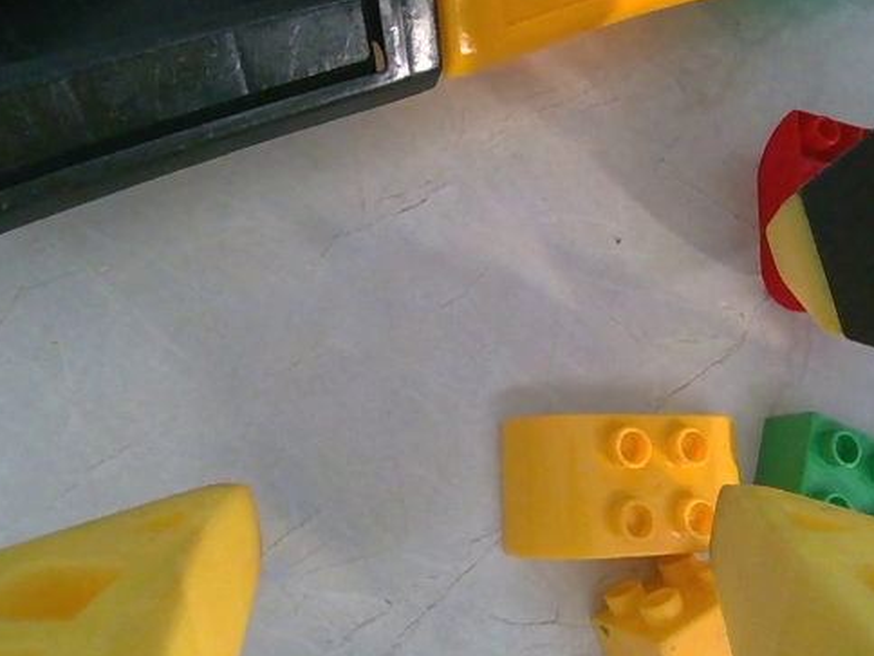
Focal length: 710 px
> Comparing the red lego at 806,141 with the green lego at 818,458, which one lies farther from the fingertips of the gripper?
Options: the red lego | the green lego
the red lego
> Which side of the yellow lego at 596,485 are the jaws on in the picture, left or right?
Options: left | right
left
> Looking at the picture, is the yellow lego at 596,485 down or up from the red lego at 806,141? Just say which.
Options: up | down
down
